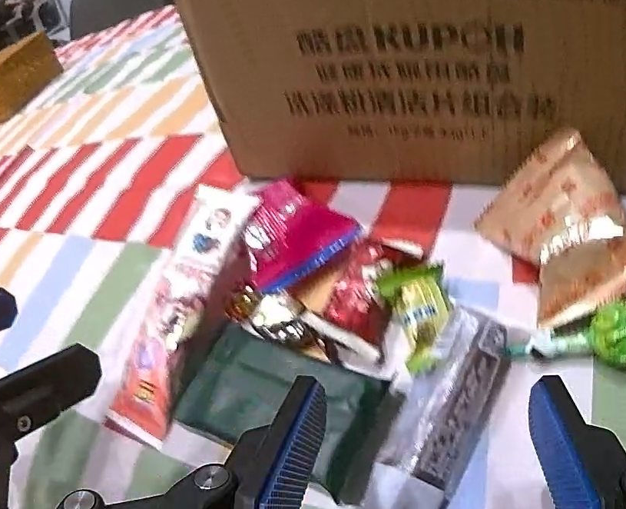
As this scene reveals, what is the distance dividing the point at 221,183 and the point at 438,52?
17.2cm

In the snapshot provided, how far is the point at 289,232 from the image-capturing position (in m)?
0.223

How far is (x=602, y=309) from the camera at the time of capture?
15.0cm

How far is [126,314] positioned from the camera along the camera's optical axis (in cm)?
25.2

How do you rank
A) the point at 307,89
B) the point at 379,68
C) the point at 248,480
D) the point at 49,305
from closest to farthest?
the point at 248,480 → the point at 379,68 → the point at 307,89 → the point at 49,305

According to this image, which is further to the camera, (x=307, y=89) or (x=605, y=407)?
(x=307, y=89)

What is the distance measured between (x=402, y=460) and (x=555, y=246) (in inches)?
3.81

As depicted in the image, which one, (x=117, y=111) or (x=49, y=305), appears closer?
(x=49, y=305)

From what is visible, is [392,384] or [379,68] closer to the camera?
[392,384]

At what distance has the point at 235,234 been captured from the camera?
0.726 ft

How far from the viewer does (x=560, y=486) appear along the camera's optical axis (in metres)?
0.081

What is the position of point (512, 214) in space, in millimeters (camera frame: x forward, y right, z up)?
(192, 86, 18)

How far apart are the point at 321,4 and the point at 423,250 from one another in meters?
0.124

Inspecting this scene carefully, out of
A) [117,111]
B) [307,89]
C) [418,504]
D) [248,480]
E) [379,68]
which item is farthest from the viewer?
[117,111]

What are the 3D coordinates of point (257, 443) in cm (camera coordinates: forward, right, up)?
(9.4, -1.3, -3.9)

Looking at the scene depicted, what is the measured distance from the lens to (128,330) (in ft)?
0.800

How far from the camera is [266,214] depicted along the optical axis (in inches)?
8.94

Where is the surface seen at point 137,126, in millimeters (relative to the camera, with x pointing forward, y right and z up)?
(422, -172, 119)

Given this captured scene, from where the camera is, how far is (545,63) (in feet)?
0.556

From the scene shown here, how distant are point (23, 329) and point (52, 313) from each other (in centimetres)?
2.9

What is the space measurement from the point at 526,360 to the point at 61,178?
42.0 cm

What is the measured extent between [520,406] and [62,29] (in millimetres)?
2472

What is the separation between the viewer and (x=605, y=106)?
171mm
